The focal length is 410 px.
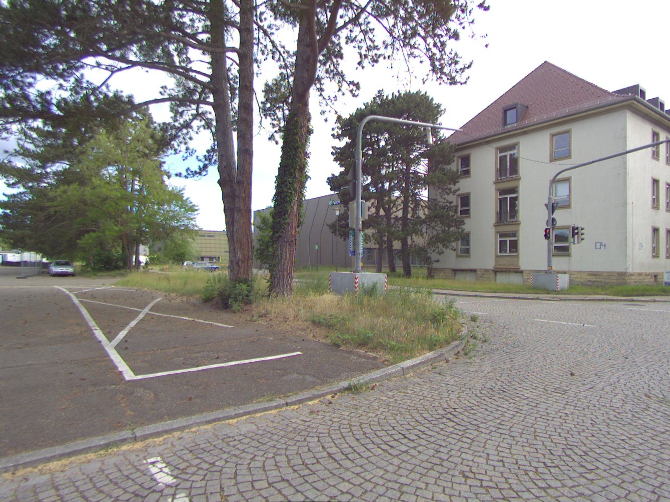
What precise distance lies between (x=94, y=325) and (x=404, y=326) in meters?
6.09

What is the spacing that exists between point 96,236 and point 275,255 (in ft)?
112

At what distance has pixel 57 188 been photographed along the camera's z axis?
3353 cm

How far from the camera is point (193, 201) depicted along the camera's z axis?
39.2 metres

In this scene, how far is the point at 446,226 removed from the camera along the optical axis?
37286 millimetres

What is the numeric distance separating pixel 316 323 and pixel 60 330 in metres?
4.83

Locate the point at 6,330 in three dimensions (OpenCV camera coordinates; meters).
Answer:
(-5.96, 1.39, 7.18)

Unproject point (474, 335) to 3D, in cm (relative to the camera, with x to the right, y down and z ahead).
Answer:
(289, 169, 873)

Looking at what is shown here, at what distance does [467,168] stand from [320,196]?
2329 cm

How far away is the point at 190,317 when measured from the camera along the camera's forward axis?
908cm

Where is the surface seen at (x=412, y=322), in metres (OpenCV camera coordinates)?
(1.46, 1.30, 7.85)

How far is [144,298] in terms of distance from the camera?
12.2 m

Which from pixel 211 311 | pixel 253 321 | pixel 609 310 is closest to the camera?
pixel 253 321

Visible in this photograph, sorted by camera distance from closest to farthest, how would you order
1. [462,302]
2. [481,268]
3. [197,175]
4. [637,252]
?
[462,302], [197,175], [637,252], [481,268]

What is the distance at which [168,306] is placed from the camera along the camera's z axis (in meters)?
10.6

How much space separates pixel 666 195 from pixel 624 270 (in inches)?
411

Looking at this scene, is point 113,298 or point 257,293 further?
point 113,298

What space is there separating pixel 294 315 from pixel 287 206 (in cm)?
375

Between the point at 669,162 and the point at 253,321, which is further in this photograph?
the point at 669,162

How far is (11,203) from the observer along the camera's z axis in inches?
1395

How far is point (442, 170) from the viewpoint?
34.2 meters

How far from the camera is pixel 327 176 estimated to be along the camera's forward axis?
38.6 meters

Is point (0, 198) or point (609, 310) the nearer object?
point (609, 310)
